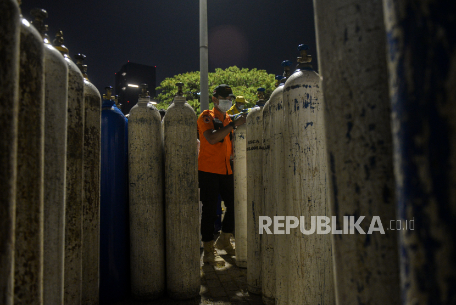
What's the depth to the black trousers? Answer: 3.20 m.
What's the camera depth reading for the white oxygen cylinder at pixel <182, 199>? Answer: 2.40 m.
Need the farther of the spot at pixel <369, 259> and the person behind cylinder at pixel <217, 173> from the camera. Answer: The person behind cylinder at pixel <217, 173>.
